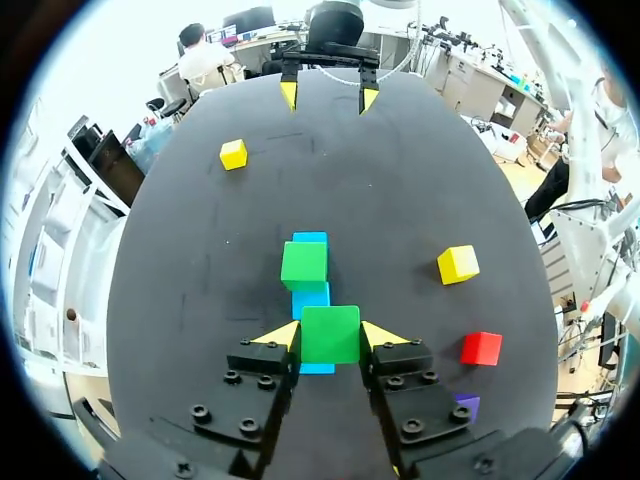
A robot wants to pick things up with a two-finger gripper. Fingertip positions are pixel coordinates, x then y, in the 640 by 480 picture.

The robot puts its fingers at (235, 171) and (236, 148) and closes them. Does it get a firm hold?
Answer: Yes

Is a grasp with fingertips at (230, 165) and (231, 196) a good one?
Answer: No

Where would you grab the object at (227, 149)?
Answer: [[220, 163], [253, 154]]

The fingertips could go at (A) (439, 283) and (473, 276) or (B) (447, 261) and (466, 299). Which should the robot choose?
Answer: A

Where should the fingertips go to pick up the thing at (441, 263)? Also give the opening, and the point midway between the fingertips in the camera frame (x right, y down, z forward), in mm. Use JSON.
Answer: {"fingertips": [[449, 246], [459, 292]], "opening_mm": 52, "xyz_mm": [131, 26, 193]}

